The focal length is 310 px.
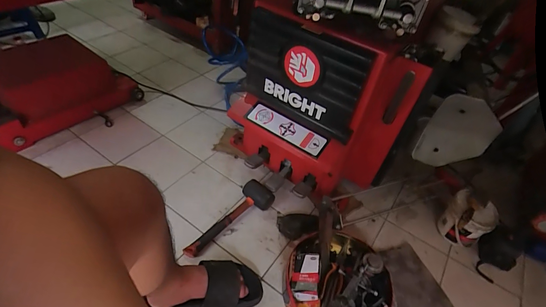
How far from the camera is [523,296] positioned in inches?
32.24

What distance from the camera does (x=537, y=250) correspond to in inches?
34.98

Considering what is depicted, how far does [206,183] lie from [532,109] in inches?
43.12

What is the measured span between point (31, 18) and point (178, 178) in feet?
3.877

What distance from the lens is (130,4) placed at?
1726 millimetres

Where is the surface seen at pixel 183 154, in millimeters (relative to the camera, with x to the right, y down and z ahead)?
(-301, 4, 1030)

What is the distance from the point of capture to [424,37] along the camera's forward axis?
0.922 m

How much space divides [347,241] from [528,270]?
0.525m

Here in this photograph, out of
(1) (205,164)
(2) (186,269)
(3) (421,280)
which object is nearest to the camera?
(2) (186,269)

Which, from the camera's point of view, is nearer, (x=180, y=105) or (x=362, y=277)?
(x=362, y=277)

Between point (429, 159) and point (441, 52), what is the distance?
298 millimetres

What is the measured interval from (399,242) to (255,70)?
0.645 m

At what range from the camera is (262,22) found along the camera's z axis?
718mm

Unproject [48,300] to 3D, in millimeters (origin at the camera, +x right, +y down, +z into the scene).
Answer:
(-147, 96, 202)

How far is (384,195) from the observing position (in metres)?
0.988

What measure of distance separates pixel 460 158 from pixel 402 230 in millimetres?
267

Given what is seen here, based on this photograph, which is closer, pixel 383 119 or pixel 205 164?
pixel 383 119

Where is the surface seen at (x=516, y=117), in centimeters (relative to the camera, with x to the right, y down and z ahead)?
(83.0, -12.4, 104.9)

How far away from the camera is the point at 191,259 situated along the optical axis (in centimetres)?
78.3

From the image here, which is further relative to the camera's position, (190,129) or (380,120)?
(190,129)

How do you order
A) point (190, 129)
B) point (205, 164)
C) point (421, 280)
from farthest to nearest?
point (190, 129) → point (205, 164) → point (421, 280)

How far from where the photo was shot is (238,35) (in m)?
1.235

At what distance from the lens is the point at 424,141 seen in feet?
2.858
